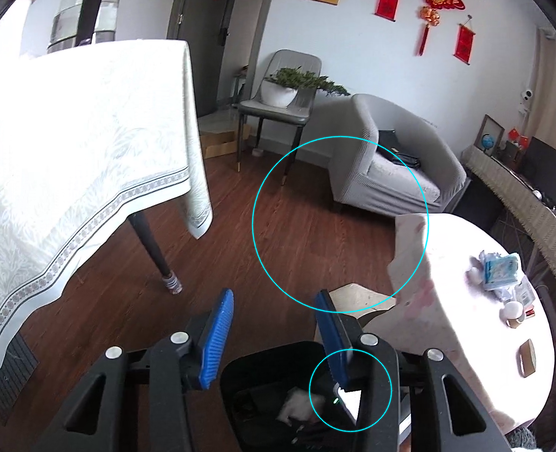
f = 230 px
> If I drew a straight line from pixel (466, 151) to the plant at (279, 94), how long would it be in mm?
About 1473 millimeters.
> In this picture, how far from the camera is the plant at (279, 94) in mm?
Depth: 1204 millimeters.
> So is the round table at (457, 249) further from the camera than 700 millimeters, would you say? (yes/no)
no
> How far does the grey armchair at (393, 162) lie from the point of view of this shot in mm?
It's 1152 millimeters away.
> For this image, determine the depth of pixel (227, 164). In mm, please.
Looks like 1510 millimeters.
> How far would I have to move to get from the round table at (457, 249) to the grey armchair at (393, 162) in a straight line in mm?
Approximately 968 millimeters.
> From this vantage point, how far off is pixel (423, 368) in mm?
Approximately 64 millimeters.
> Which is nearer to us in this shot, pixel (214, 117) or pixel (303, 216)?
Pixel (303, 216) is closer.
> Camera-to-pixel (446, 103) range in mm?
Maybe 1194 millimeters.
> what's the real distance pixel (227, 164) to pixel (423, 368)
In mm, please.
I get 1572 millimeters.
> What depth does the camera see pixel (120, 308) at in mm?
It's roughly 613 millimeters from the lens.
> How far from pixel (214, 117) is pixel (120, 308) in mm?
Just about 2296 millimeters.
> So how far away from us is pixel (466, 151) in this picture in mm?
1308 millimeters or so.
